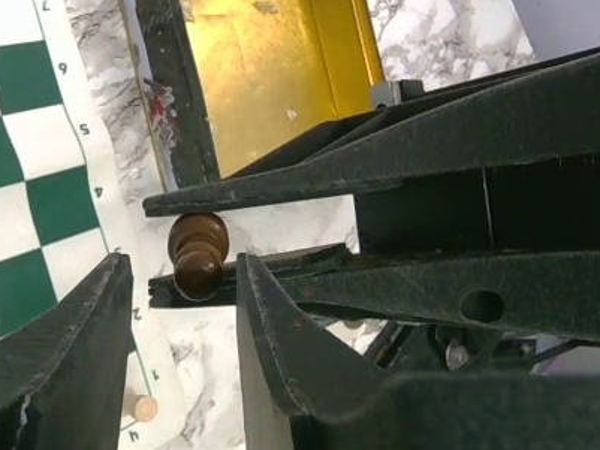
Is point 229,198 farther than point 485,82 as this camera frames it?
No

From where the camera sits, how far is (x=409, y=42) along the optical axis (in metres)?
0.59

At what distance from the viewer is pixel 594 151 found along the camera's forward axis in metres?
0.15

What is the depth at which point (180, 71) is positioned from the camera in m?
0.35

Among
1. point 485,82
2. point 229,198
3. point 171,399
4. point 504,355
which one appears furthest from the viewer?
point 504,355

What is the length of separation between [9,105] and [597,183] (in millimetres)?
282

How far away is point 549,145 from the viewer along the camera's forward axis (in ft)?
0.49

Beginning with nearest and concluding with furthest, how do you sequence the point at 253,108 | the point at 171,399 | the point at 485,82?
the point at 485,82 < the point at 171,399 < the point at 253,108

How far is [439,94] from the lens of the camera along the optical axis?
0.19m

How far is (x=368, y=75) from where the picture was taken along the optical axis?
479 mm

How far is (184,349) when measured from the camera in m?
0.39

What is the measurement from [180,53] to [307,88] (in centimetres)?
15.3

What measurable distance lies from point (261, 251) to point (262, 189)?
0.29 meters

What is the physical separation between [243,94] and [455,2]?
12.46 inches

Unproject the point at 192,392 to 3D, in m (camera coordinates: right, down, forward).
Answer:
(-0.066, 0.101, 0.394)

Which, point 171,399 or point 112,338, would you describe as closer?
point 112,338

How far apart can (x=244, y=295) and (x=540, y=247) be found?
0.09 meters

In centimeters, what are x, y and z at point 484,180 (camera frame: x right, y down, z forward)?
(4.8, -1.2, 18.0)

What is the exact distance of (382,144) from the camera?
15.8cm

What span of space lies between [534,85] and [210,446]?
0.32 meters

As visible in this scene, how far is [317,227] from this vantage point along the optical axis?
1.592 feet

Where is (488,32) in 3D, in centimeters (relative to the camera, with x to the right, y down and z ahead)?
(19.4, -20.2, 69.3)

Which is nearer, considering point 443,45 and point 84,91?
point 84,91
